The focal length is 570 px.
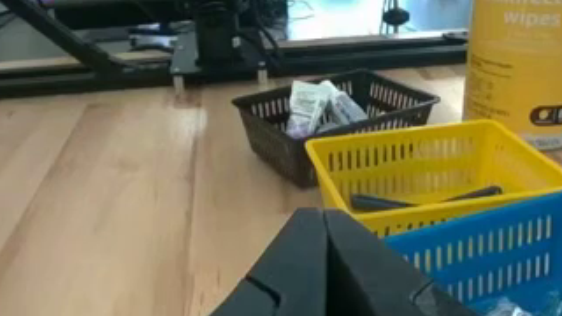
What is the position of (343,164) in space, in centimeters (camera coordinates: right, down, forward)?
(4.7, 0.4, 43.2)

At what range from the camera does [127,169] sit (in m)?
0.524

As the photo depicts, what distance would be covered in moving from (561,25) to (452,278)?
0.263m

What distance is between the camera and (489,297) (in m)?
0.343

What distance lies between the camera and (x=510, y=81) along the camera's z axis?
499 millimetres

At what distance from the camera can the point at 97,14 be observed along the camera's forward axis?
1.018m

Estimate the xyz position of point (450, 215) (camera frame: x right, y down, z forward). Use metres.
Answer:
(0.100, 0.033, 0.338)

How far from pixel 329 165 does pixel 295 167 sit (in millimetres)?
39

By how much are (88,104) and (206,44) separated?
0.164 meters

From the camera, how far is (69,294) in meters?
0.370

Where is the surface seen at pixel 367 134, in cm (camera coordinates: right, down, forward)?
(6.6, -1.8, 43.2)

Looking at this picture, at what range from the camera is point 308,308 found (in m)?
0.068

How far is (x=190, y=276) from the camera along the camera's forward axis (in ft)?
1.244

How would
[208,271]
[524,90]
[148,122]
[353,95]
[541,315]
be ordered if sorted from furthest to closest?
[148,122], [353,95], [524,90], [208,271], [541,315]

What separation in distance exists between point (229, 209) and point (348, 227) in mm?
362

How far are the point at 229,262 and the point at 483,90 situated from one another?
0.289m

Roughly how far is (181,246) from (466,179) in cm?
22.6

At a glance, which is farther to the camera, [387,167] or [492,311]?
[387,167]

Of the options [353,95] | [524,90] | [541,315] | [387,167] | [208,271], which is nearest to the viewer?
[541,315]

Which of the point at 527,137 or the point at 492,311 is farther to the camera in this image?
the point at 527,137

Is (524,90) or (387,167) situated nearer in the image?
(387,167)

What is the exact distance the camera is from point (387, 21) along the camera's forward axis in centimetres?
134.8

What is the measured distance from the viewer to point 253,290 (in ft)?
0.237
